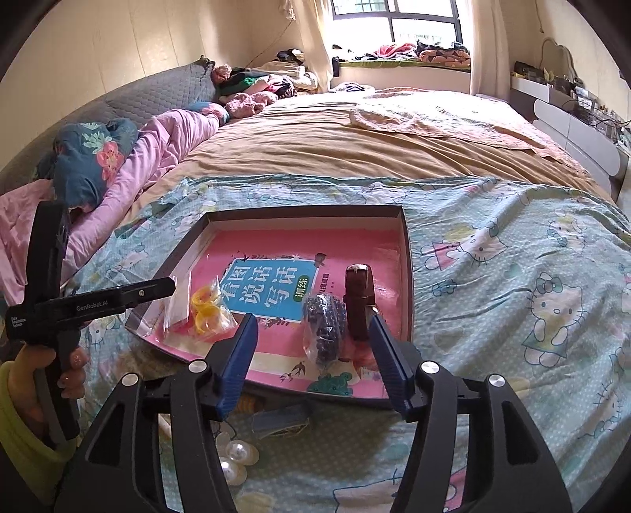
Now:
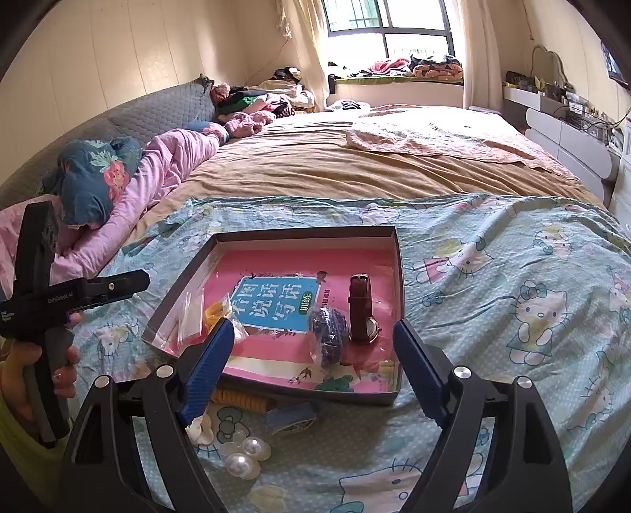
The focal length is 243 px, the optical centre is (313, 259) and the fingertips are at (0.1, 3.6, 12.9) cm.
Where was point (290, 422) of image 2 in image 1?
[280, 427]
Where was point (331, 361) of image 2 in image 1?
[327, 357]
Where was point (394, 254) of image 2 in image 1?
[401, 237]
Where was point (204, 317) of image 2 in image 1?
[191, 302]
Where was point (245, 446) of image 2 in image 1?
[229, 450]
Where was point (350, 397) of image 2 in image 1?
[347, 399]
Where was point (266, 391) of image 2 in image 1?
[254, 388]
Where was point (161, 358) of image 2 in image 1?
[146, 347]
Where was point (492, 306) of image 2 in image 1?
[507, 299]
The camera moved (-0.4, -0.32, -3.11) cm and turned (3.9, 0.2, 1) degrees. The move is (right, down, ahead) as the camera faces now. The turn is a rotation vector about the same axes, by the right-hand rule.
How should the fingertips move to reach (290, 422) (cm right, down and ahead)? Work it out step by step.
In image 1: (280, 427)
Lens distortion: large, but it has little effect on this depth
With the camera's turn undone = (280, 427) rotated by (-3.9, -0.2, -1) degrees = (281, 453)
Parallax in y = 453 - 422 = 31 px
Pixels from centre = 453 - 259 = 194 px
Depth = (focal length × move down - pixels from centre × move ahead) / parallax = (243 × (-0.32) - 194 × (-3.11)) / 31 = (-77.76 - (-603.34)) / 31 = 525.58 / 31 = 17.0 cm
Right of the camera ≈ -1.9 cm
Down from the camera ≈ 13.8 cm
From the fingertips = (right, down, depth) - fingertips = (-1.9, 13.8, 17.0) - (0.1, 3.6, 12.9) = (-2.0, 10.2, 4.1) cm
Is that point where the fingertips would close? no
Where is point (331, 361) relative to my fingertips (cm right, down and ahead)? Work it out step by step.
In image 1: (327, 357)
Lens distortion: too large to triangulate
Estimated depth ≈ 20.0 cm
Right of the camera ≈ 1.6 cm
Down from the camera ≈ 8.9 cm
From the fingertips = (right, down, depth) - fingertips = (1.6, 8.9, 20.0) - (0.1, 3.6, 12.9) = (1.5, 5.3, 7.1) cm
Is that point where the fingertips would close? no
